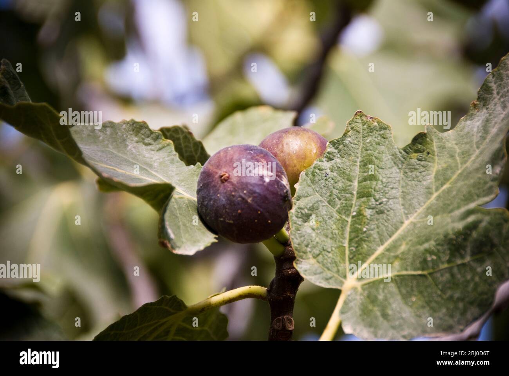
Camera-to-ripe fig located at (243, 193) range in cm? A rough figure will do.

Approx. 35 centimetres.

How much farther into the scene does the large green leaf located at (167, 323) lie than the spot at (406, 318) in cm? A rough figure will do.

Approx. 5 centimetres.

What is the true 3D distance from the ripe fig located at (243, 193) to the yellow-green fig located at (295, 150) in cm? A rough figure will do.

Approx. 5 centimetres.

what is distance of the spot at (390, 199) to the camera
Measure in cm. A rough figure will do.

Approx. 36 centimetres.

